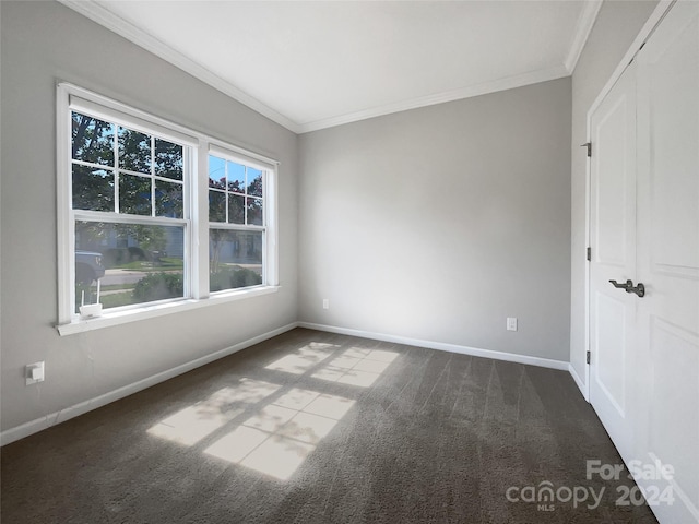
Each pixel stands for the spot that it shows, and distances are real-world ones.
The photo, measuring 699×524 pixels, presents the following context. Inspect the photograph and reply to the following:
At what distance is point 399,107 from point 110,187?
9.74 ft

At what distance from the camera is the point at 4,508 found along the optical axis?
1.32 m

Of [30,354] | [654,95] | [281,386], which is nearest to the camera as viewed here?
[654,95]

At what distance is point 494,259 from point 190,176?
3.16 meters

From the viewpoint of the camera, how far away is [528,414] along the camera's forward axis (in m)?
2.10

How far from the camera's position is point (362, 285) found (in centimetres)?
385

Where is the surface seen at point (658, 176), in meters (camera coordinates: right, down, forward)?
(1.36, -0.38, 1.31)

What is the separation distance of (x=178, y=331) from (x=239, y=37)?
255 centimetres

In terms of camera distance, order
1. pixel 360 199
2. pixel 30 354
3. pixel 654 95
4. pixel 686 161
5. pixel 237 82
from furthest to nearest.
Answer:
pixel 360 199 > pixel 237 82 > pixel 30 354 > pixel 654 95 > pixel 686 161

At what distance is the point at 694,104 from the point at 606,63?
112 cm

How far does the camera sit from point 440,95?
3.24m

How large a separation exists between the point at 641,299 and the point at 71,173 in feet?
11.4

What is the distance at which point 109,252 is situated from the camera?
232 cm

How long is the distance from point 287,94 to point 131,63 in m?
1.44

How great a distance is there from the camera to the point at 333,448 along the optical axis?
1756mm

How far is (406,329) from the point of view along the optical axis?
141 inches

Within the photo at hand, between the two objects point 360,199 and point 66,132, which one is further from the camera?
point 360,199

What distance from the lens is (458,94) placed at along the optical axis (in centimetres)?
318

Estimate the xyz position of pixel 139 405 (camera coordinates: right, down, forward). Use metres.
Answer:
(-1.55, 1.06, 2.19)

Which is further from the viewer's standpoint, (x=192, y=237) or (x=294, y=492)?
(x=192, y=237)

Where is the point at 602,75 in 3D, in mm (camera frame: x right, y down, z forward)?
(1670, -1230, 1964)

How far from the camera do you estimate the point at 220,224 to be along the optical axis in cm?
318

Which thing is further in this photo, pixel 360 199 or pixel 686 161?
pixel 360 199
